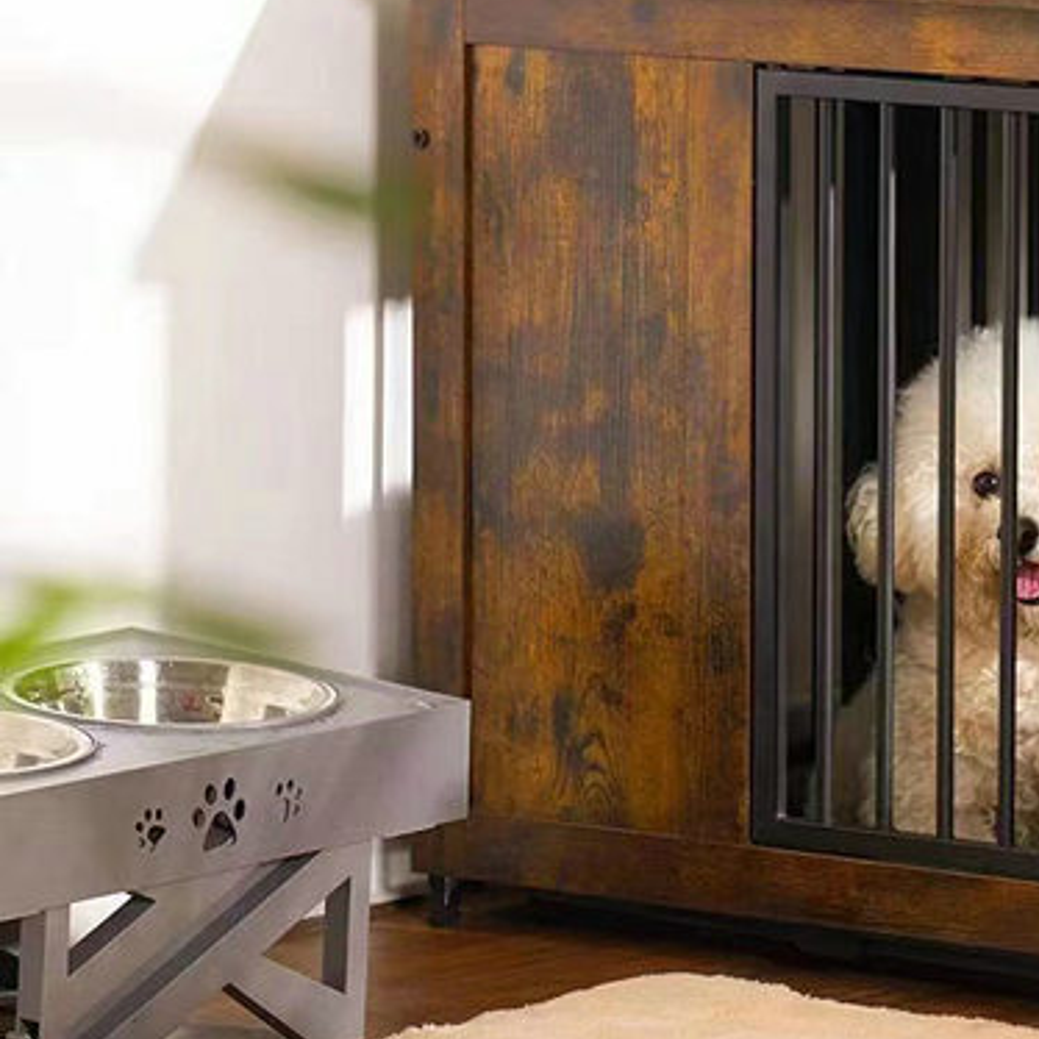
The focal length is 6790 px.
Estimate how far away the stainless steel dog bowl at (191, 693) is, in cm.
465.3
